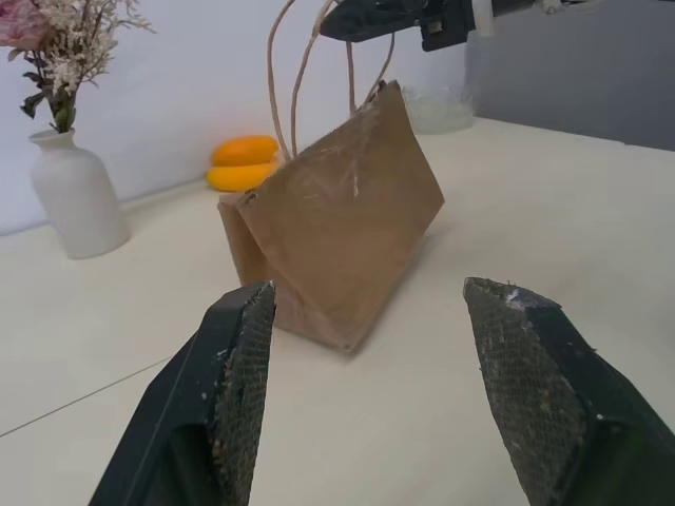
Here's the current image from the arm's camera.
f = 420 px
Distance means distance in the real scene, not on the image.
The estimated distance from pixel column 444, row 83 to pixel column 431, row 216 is 0.62 m.
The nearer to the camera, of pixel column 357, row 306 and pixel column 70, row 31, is pixel column 357, row 306.
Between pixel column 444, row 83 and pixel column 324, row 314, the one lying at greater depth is pixel column 444, row 83.
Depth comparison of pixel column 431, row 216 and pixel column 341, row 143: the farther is pixel column 431, row 216.
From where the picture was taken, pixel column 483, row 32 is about 0.24 m away.
